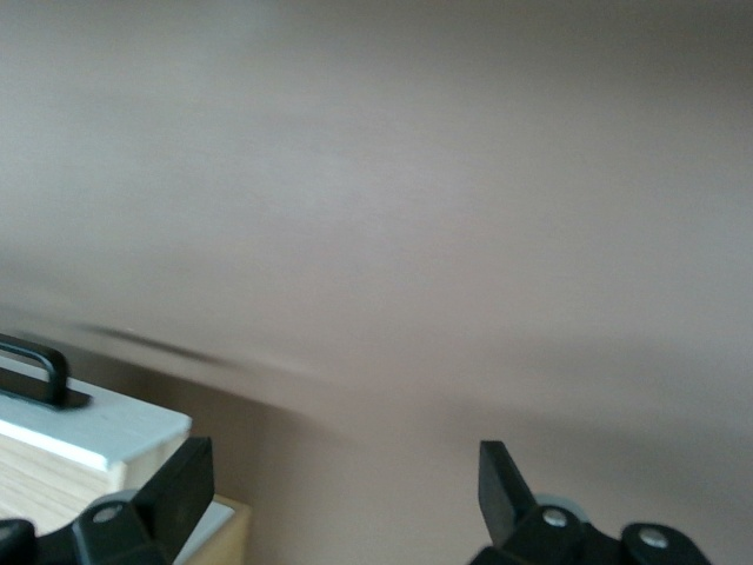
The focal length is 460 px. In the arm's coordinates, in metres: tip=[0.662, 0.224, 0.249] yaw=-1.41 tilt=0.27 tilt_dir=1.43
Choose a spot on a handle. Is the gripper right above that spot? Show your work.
Handle: pixel (30, 393)
Going straight down, the gripper lands at: (436, 340)
Error right in the image ≈ -0.270 m
Error up in the image ≈ -0.023 m
Image right, in the arm's axes = (cos(yaw), sin(yaw)) = (cos(-1.41), sin(-1.41)) = (0.160, -0.987)
Image up, in the arm's axes = (-sin(yaw), cos(yaw)) = (0.987, 0.160)
Move = error right × image right + error up × image up = -0.270 × (0.160, -0.987) + (-0.023) × (0.987, 0.160) = (-0.066, 0.263) m
Goal = tip + move = (0.662, 0.224) + (-0.066, 0.263) = (0.596, 0.487) m
Distance to move = √((-0.066)² + 0.263²) = 0.271 m
Lined up (within 0.02 m)? 0.271 ≥ 0.02, so no
